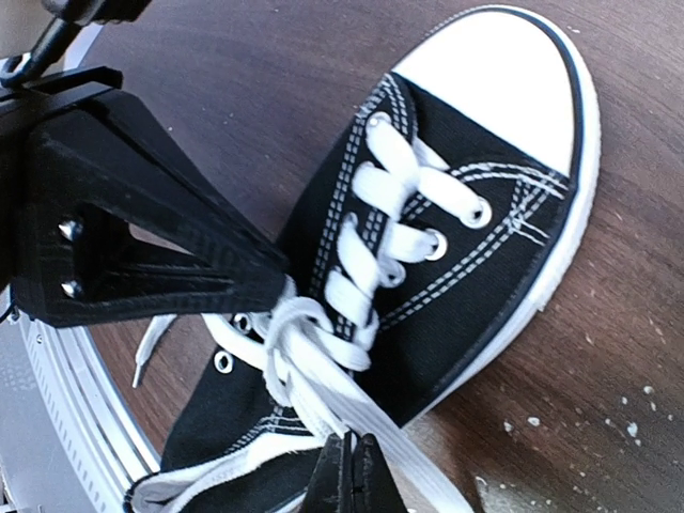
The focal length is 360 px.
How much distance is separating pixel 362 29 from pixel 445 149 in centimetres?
10.8

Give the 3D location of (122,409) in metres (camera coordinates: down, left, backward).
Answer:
(0.107, 0.154, -0.200)

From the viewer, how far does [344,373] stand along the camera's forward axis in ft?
0.325

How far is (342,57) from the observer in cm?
16.7

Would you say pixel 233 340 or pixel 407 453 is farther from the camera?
pixel 233 340

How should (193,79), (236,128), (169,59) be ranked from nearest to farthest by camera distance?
1. (236,128)
2. (193,79)
3. (169,59)

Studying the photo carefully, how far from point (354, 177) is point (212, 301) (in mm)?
56

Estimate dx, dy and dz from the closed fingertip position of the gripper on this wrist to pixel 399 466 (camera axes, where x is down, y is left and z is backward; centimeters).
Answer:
(0.9, -1.4, -0.3)

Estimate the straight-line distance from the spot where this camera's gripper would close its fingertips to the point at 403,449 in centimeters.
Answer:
1.5

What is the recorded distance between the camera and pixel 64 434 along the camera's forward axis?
0.753ft

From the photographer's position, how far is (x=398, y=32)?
0.512 feet

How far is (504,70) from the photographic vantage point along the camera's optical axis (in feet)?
0.310

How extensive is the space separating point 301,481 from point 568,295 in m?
0.116

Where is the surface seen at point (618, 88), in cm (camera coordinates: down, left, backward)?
(-6.9, -11.2, -11.0)

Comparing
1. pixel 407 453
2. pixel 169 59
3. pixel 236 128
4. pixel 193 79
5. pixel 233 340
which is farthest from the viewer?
pixel 169 59

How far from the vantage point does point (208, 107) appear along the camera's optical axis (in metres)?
0.203

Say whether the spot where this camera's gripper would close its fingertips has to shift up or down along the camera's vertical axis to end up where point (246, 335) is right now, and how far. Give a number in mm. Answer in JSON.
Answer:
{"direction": "up", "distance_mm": 28}

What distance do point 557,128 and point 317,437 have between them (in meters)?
0.116

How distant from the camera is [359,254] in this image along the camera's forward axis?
0.098 meters

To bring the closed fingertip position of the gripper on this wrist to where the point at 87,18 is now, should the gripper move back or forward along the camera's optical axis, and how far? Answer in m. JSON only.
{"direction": "back", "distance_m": 0.039}

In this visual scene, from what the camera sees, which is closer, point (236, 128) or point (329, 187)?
point (329, 187)

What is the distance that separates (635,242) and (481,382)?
0.255 ft

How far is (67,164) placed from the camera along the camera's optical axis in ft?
0.201

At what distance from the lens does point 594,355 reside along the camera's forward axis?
104 mm

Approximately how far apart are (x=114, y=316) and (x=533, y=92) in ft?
0.468

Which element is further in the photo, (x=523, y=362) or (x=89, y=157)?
(x=523, y=362)

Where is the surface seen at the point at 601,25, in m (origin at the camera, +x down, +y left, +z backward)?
(-0.105, -0.116, -0.115)
